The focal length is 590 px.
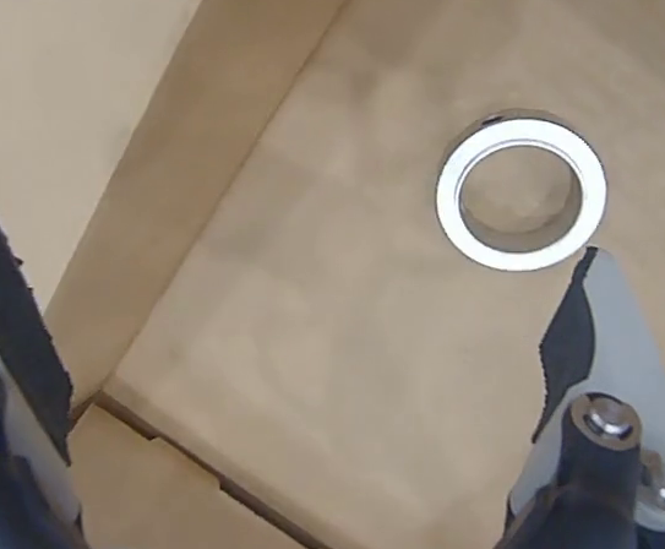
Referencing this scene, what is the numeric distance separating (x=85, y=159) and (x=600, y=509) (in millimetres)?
140

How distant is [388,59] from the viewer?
0.183m

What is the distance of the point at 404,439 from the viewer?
252 millimetres

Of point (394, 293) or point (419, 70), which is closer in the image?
point (419, 70)

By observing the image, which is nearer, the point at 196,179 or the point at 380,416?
the point at 196,179

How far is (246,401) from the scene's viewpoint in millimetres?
262

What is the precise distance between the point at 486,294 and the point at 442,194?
0.047 metres

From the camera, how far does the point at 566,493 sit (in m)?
0.078

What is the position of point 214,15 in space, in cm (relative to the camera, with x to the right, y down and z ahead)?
(-2.8, -6.1, 13.2)

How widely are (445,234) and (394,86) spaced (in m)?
0.054

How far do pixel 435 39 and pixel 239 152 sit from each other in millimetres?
75

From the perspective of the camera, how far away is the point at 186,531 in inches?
10.37

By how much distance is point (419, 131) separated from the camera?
0.627 feet

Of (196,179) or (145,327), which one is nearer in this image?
(196,179)

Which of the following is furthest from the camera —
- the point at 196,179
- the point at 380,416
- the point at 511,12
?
the point at 380,416

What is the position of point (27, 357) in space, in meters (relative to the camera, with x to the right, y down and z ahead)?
(-0.050, 0.014, 0.093)

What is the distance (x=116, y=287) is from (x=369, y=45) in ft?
0.394

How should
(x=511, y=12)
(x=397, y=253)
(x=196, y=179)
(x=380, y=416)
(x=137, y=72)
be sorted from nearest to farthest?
(x=137, y=72) → (x=511, y=12) → (x=196, y=179) → (x=397, y=253) → (x=380, y=416)

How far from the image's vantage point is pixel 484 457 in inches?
9.76

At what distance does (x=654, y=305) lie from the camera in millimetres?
204

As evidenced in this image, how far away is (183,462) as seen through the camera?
0.278 meters

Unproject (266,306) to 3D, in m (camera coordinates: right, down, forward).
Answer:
(-0.027, 0.013, 0.237)

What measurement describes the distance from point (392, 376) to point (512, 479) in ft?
0.218
